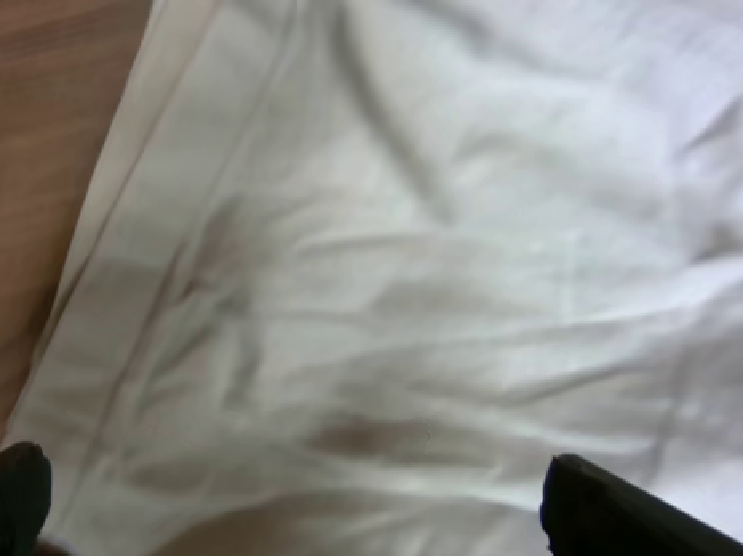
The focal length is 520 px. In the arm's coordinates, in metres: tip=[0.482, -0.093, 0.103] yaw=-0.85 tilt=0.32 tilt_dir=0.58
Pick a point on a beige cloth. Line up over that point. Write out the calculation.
Beige cloth: at (437, 261)
Spot straight below the gripper: (282, 337)
Offset right in the picture ~ 0.060 m
Offset up in the picture ~ 0.030 m
Picture right, in the arm's axes = (cos(yaw), sin(yaw)) = (cos(-0.85), sin(-0.85)) = (0.660, -0.751)
Picture up, in the arm's axes = (-sin(yaw), cos(yaw)) = (0.751, 0.660)
Move = offset right * picture right + offset up * picture up = 0.060 * (0.660, -0.751) + 0.030 * (0.751, 0.660) = (0.062, -0.025) m
New position = tip + move = (0.482, -0.093) + (0.062, -0.025) = (0.544, -0.118) m
Distance to move = sqrt(0.062**2 + (-0.025)**2) = 0.067 m
Lined up before the move (within 0.02 m)? 0.067 >= 0.02, so no
